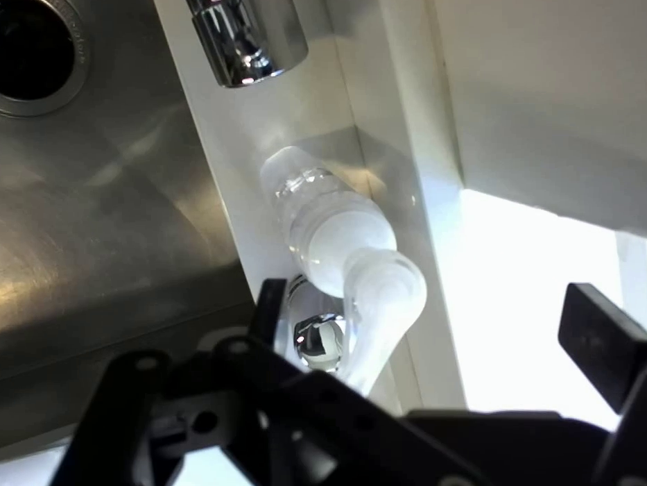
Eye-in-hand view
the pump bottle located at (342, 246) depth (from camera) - 211 millimetres
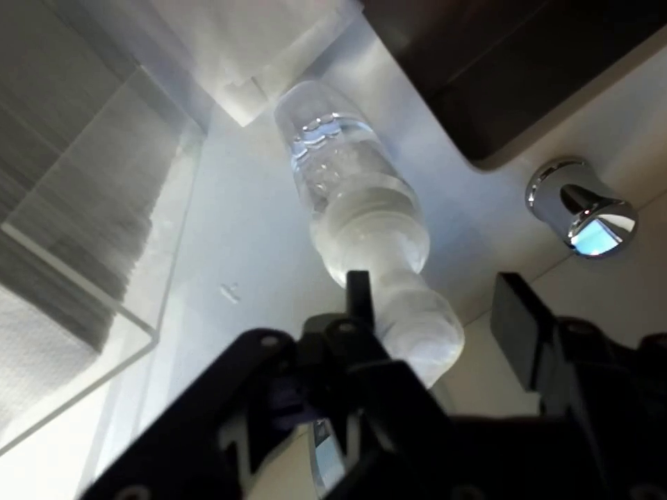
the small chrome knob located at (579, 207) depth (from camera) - 290 millimetres
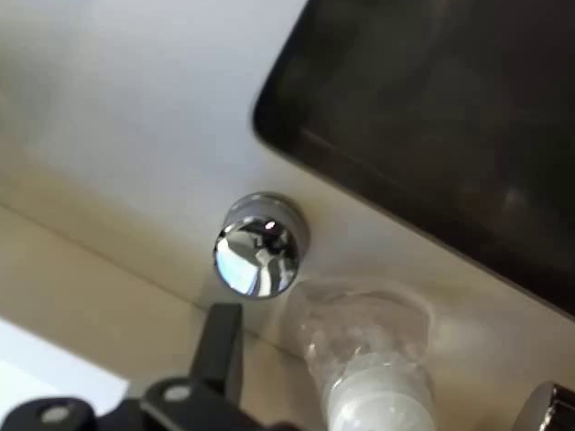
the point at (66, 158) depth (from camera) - 356 millimetres
